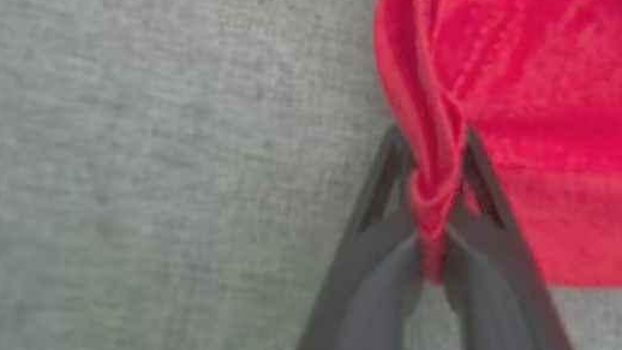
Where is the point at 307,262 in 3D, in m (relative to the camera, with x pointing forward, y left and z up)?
(0.106, 0.000, -0.015)

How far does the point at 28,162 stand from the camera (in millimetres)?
110

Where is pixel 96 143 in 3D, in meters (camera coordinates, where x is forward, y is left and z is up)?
(0.109, 0.036, 0.006)

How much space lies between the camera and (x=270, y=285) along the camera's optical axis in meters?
0.107

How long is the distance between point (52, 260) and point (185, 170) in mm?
25

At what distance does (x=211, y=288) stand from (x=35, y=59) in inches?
1.96

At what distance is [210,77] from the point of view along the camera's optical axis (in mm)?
110

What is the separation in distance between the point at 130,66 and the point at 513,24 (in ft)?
0.233

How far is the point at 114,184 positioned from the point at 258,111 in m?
0.026

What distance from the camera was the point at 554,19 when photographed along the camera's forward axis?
107mm

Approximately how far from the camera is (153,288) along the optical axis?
0.107 meters

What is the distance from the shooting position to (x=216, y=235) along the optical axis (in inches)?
4.23

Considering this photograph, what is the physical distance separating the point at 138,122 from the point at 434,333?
0.063 m

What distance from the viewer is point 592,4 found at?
0.352 feet

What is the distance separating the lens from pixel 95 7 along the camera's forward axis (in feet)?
0.367

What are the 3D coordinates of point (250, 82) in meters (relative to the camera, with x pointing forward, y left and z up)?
(0.109, 0.011, 0.017)

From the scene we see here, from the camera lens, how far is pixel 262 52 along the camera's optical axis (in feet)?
0.360
